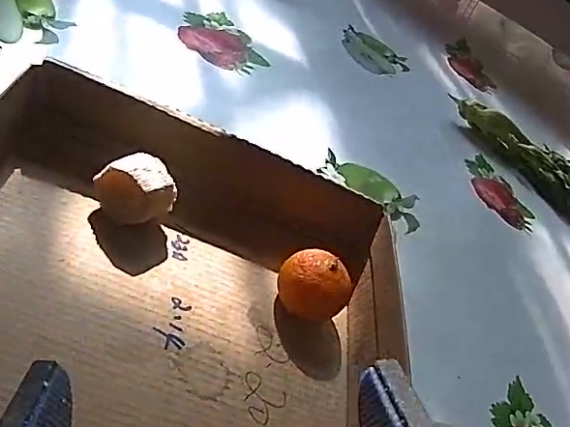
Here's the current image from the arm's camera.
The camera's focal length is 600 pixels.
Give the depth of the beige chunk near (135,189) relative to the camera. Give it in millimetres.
Around 266 mm.
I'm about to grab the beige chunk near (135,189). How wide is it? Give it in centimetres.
Best guess: 3.4 cm.
